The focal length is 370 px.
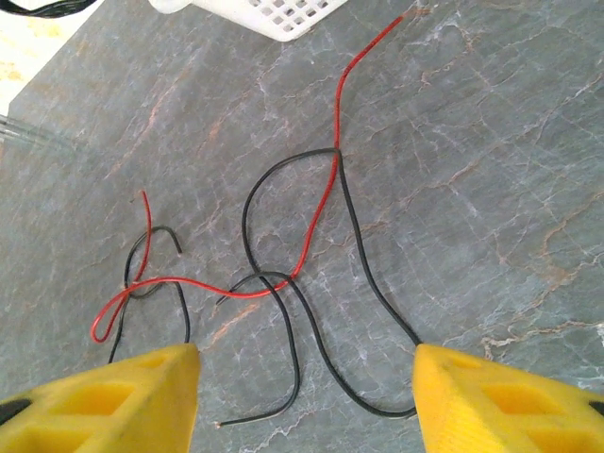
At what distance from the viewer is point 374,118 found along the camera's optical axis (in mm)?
248

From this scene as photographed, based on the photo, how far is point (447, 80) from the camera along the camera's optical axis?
8.83 inches

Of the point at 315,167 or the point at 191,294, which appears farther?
the point at 191,294

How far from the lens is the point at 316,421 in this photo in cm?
22.6

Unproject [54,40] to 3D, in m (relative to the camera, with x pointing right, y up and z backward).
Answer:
(-0.417, 0.304, -0.606)

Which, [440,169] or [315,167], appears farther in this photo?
[315,167]

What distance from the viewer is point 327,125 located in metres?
0.269

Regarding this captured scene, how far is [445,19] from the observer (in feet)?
0.765

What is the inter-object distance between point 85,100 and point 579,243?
23.25 inches

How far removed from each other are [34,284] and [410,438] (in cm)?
51.0

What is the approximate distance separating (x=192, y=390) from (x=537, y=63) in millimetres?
227

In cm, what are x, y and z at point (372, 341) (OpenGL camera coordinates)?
(3.9, -6.9, -21.7)

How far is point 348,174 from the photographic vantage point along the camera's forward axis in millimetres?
250

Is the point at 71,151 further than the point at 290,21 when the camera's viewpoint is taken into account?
Yes

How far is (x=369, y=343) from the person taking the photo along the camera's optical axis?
8.58 inches

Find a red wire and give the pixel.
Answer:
[321,205]

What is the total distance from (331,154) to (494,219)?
11.6 cm

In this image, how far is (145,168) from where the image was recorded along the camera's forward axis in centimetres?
39.2
